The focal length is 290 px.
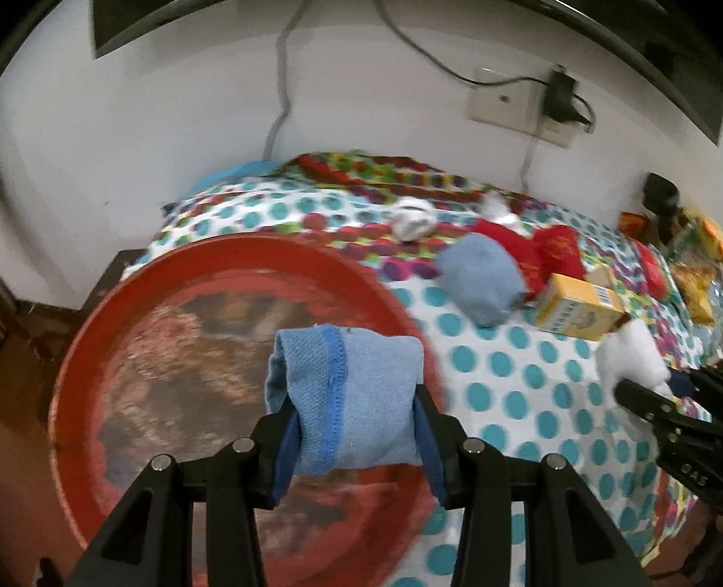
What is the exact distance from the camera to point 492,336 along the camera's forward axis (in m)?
0.232

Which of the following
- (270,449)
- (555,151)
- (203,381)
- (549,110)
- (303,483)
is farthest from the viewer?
(555,151)

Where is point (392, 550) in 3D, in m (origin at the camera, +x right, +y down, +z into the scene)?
(0.016, 0.129, 0.100)

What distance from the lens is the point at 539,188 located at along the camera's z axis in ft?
1.252

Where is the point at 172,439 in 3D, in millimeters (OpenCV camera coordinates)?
(-144, 108, 160)

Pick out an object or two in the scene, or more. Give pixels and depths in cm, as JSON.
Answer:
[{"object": "blue sock roll", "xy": [344, 398], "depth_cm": 9.5}, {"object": "red tray", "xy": [223, 258], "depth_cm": 26.5}]

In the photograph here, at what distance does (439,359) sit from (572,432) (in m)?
0.138

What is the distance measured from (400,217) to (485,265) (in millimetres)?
109

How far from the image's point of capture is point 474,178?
1.292 feet

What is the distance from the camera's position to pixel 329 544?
12.4 centimetres

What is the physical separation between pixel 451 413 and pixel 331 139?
0.378m

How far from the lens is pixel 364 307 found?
0.235m

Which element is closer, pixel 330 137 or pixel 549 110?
pixel 549 110

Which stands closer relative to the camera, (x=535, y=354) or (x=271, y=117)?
(x=535, y=354)

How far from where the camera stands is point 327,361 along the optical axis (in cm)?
9.7

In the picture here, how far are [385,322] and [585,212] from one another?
0.460 metres

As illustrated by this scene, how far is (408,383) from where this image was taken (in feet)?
0.346

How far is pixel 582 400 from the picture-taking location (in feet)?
0.612
